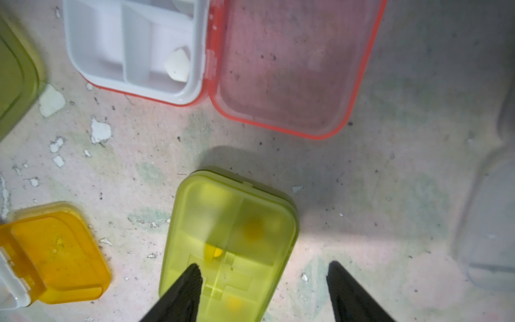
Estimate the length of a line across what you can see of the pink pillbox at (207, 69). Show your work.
True span ≈ 14.1 cm
Endpoints: (78, 69), (364, 69)
Span in pixels = 364 - 78 = 286 px
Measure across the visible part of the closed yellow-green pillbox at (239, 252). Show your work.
True span ≈ 7.0 cm
Endpoints: (167, 237), (287, 262)
Span in pixels = sqrt((287 - 167)^2 + (262 - 237)^2) = 123 px
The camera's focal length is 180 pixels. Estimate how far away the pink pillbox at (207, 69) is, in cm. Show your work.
Depth = focal length * true span / span in pixels = 180 * 14.1 / 286 = 8.9 cm
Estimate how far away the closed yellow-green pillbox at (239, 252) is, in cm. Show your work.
Depth = focal length * true span / span in pixels = 180 * 7.0 / 123 = 10.2 cm
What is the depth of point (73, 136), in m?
0.118
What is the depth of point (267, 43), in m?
0.091
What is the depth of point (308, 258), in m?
0.122
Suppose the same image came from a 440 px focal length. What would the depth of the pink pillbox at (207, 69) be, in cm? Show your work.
Depth = focal length * true span / span in pixels = 440 * 14.1 / 286 = 21.7 cm
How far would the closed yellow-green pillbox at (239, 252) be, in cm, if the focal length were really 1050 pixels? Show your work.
Depth = focal length * true span / span in pixels = 1050 * 7.0 / 123 = 59.8 cm
